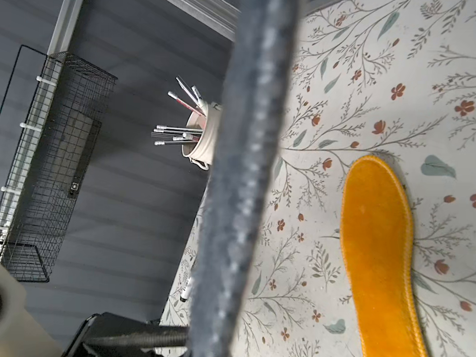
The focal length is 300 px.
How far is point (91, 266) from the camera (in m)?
0.72
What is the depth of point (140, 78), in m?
0.69
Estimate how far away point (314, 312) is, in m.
0.35
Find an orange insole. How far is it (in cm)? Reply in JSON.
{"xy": [376, 230], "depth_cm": 30.3}
